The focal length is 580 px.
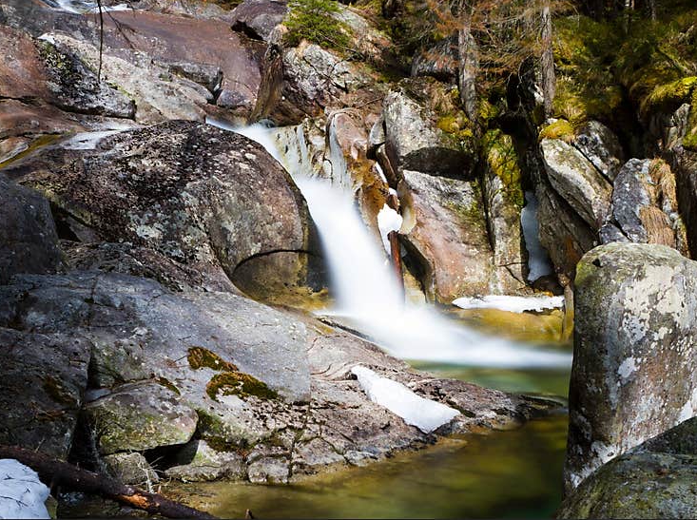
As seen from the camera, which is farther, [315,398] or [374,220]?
[374,220]

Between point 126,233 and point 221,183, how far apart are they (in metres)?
1.94

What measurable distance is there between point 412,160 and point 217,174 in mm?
5211

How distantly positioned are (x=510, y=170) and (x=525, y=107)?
1.63 m

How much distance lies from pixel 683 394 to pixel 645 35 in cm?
1042

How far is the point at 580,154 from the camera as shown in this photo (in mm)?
11260

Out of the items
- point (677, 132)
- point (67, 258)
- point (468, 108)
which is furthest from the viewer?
point (468, 108)

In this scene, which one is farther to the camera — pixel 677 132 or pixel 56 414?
pixel 677 132

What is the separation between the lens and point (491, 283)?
497 inches

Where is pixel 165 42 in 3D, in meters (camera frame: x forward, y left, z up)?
(22.33, 6.90, 8.24)

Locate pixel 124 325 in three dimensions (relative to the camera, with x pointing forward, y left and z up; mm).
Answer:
(5733, 2200, -646)

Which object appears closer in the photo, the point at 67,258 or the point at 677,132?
the point at 67,258

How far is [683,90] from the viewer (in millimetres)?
9951

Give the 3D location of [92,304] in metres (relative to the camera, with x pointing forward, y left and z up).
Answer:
(5.83, 2.54, -0.45)

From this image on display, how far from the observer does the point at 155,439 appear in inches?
182

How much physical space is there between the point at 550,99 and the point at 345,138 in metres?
5.01

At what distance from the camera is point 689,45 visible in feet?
37.5

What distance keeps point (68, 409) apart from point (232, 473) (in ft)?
4.50

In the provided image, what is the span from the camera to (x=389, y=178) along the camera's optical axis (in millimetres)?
14088

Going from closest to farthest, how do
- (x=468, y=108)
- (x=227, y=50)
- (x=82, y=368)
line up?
(x=82, y=368), (x=468, y=108), (x=227, y=50)

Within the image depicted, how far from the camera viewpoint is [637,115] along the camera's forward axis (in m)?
11.1

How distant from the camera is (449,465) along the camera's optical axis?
5240 millimetres

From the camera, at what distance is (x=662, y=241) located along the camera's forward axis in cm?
942
